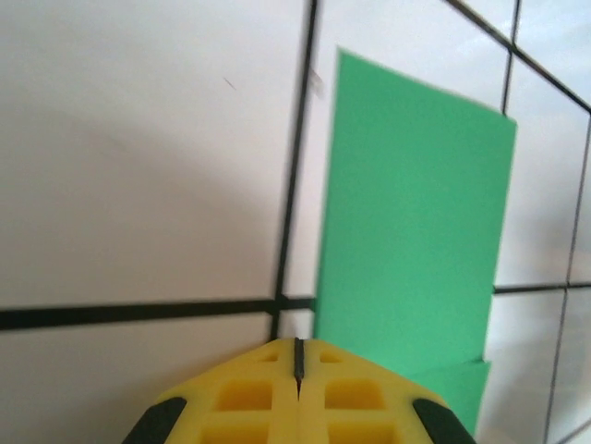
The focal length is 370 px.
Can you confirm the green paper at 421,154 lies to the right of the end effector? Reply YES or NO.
YES
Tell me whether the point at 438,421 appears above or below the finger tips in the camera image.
below
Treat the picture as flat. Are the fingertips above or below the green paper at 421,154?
below
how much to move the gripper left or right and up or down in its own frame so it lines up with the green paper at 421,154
right by 4.0 cm / up by 4.0 cm
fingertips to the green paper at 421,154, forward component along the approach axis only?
4.7 cm
